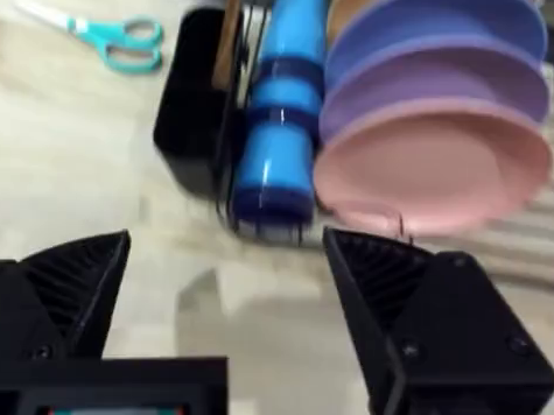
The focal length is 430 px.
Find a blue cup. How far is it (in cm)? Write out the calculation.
Position in the image: (294, 35)
Edge pixels: (268, 25), (325, 29)
Size in the image = sqrt((325 - 268)**2 + (29 - 25)**2) = 57 px
Real size ~ 5.6 cm
Distance from the camera = focal length * real size / size in the image = 430 * 5.6 / 57 = 42.2 cm
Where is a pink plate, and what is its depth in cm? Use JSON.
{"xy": [437, 164], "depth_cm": 35.4}
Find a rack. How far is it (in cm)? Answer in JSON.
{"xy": [527, 247], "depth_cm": 43.6}
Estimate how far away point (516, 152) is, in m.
0.32
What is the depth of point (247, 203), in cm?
36.1
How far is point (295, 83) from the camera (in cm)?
39.1
